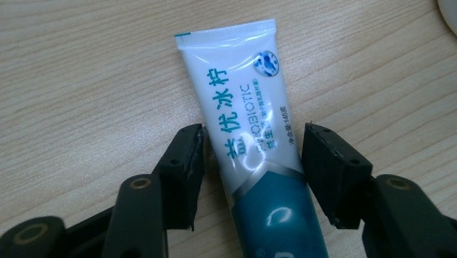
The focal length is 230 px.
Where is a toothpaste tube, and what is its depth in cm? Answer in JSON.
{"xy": [253, 141], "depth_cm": 9.4}
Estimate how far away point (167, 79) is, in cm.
11.2
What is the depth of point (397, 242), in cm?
5.1
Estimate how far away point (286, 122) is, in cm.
9.4
